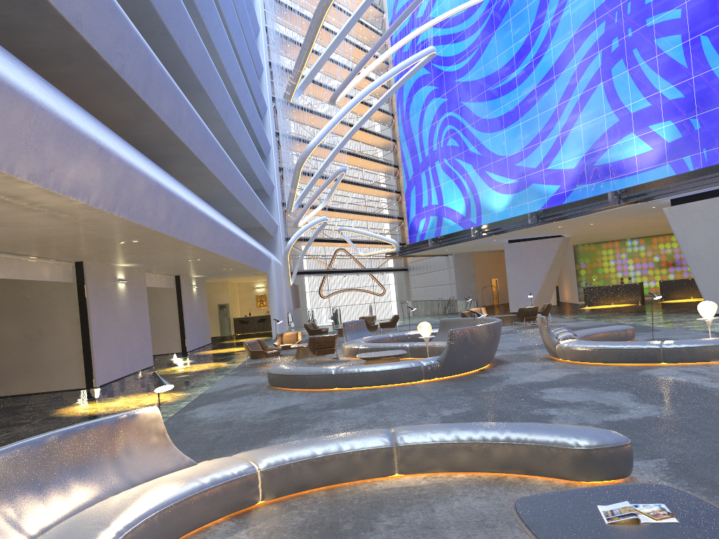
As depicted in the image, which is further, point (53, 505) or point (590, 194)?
point (590, 194)

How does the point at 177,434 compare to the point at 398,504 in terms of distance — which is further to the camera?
the point at 177,434

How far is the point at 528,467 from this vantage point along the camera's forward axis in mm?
5702

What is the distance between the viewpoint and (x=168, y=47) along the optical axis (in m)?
17.3

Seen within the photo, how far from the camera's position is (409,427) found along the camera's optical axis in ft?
21.1

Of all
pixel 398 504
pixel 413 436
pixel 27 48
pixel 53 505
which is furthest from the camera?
pixel 27 48

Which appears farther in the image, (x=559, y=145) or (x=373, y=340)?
(x=559, y=145)

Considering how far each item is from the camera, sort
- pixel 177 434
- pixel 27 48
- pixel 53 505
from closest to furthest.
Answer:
pixel 53 505 → pixel 177 434 → pixel 27 48

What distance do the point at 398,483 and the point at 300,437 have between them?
8.72 ft

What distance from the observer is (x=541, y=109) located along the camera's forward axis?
28.5 metres

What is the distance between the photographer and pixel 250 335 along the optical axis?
3789 centimetres

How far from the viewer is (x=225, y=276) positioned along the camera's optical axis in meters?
32.6

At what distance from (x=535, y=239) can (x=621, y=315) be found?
32.9ft

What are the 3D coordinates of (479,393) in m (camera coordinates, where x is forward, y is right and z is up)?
(10.47, 2.01, -1.73)

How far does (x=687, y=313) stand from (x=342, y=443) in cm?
2135

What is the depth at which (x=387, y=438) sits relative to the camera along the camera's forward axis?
6182 millimetres

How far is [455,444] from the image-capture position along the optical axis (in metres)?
6.00

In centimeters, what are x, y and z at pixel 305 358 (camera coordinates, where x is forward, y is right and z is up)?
(1936, -169, -212)

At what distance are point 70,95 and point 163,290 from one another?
48.9 ft

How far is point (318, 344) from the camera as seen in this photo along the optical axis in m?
17.8

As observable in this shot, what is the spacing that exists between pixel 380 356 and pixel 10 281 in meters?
10.3

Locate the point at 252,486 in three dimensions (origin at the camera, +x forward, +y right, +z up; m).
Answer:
(5.56, -0.96, -1.74)

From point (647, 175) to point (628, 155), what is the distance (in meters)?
1.22
